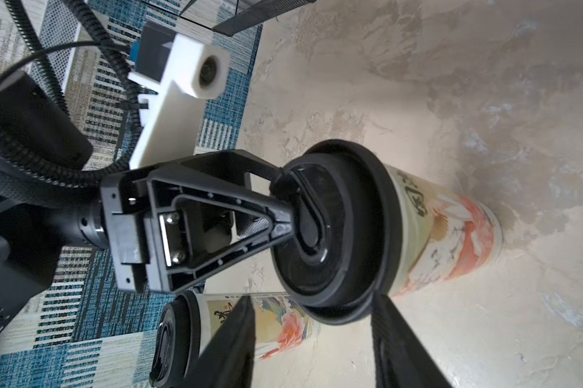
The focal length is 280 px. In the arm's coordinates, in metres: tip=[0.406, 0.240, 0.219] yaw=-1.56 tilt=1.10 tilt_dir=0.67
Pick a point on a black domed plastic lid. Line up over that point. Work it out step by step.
Black domed plastic lid: pixel (328, 266)
Spot straight below the gripper: (518, 283)
Error right in the image ≈ -0.023 m
Error up in the image ≈ 0.014 m
Image right, in the arm's axes = (cos(yaw), sin(yaw)) = (cos(-1.56), sin(-1.56)) = (0.011, -1.000)
Image up, in the arm's axes = (-sin(yaw), cos(yaw)) = (1.000, 0.011)
Move = error right × image right + error up × image up = -0.023 × (0.011, -1.000) + 0.014 × (1.000, 0.011) = (0.014, 0.023) m
New position = tip + move = (0.406, 0.240) + (0.014, 0.023) = (0.420, 0.263) m
Distance to move = √(0.014² + 0.023²) = 0.027 m
Lined up to begin with (within 0.02 m)? 0.027 ≥ 0.02, so no
